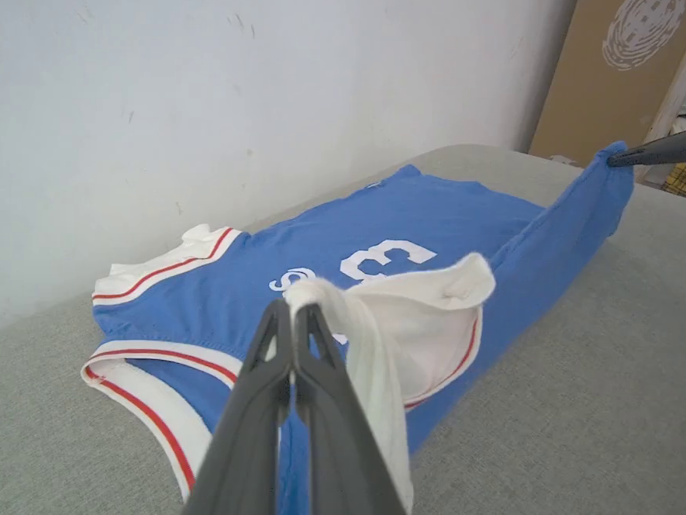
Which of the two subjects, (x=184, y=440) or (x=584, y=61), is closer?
(x=184, y=440)

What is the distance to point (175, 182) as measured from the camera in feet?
1.601

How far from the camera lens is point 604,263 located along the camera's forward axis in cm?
37.0

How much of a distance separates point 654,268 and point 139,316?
46.7 centimetres

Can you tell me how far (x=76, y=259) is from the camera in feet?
1.449

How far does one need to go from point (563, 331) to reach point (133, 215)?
0.480 metres

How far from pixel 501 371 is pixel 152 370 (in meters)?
0.246

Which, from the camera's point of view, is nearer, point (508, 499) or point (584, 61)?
point (508, 499)

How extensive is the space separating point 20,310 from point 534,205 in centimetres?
61.8

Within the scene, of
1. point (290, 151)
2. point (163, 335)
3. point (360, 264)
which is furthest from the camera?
point (290, 151)

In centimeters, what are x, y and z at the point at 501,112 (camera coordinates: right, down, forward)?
(41.1, -37.7, 102.6)

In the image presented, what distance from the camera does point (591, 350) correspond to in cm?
29.1

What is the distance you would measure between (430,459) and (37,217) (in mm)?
454

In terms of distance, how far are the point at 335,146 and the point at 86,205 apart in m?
0.399

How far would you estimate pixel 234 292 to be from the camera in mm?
330

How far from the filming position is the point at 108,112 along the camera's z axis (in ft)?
1.284

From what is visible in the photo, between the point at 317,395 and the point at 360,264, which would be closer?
the point at 317,395

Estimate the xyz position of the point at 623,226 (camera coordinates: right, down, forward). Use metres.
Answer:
(0.295, -0.033, 0.422)

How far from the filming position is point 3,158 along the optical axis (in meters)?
0.342

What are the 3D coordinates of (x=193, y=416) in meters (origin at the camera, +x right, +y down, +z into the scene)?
(-0.094, 0.101, 0.233)

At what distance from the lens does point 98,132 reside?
394 millimetres

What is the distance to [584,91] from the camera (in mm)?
1015

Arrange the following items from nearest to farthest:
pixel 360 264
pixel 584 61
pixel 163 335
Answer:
pixel 163 335 < pixel 360 264 < pixel 584 61
